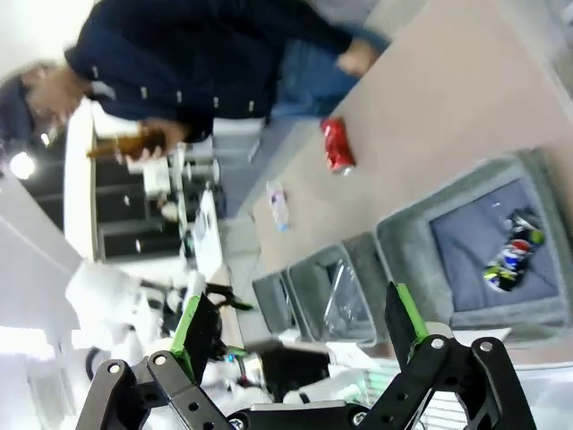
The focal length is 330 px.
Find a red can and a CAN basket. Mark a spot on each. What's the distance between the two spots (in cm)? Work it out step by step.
Red can: pixel (337, 144), depth ≈ 70.6 cm
CAN basket: pixel (400, 252), depth ≈ 52.3 cm
Offset across the image ≈ 23.5 cm
Depth offset = 70.6 − 52.3 = 18.3 cm
Straight-line distance = √(offset across the image² + depth offset²) = √(23.5² + 18.3²) = 29.8 cm
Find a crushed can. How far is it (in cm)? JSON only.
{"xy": [508, 253], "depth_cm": 37.6}
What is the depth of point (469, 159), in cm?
44.1
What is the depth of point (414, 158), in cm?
54.6
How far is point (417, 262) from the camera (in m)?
0.52
